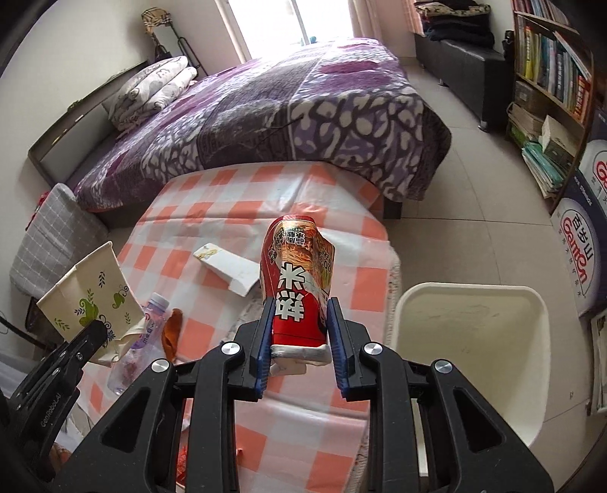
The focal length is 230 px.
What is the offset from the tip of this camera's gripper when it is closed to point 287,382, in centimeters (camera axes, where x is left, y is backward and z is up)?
(1.9, -9.9, -11.3)

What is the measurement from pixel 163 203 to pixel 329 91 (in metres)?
0.48

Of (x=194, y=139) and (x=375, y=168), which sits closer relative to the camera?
(x=375, y=168)

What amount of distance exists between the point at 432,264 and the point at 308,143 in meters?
0.41

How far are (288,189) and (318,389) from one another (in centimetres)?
32.0

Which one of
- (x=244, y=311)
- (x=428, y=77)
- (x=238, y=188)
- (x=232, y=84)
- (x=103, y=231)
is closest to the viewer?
(x=244, y=311)

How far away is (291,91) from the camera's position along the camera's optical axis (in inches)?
19.69

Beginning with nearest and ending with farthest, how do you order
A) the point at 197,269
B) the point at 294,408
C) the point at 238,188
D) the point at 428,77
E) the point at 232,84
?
the point at 294,408 → the point at 197,269 → the point at 238,188 → the point at 232,84 → the point at 428,77

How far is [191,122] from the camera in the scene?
589 mm

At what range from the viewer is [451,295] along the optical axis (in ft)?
0.79

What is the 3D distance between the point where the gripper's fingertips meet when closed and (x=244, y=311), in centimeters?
16.3

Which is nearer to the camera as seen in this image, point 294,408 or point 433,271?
point 294,408

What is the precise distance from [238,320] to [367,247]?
0.625 feet

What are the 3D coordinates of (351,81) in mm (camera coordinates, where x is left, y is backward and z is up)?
(-115, -456, 404)

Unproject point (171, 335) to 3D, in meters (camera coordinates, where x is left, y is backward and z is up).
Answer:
(0.191, -0.283, -0.127)

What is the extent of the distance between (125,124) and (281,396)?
2.10m

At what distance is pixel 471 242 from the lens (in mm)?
528

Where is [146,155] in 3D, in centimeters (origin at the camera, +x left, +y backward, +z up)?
(53.4, -61.7, 31.4)

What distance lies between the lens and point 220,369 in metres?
0.07

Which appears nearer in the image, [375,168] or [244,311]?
[244,311]

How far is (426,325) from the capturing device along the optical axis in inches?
13.02

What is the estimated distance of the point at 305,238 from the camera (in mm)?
131

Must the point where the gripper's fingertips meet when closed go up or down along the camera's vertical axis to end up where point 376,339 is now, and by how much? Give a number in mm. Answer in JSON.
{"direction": "down", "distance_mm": 63}

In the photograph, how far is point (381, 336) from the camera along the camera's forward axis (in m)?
0.23

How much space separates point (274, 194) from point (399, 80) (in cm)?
41.5

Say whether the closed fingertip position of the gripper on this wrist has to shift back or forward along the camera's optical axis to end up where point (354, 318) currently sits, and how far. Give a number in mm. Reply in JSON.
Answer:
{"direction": "forward", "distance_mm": 122}

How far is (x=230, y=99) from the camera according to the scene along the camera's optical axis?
1.912 ft
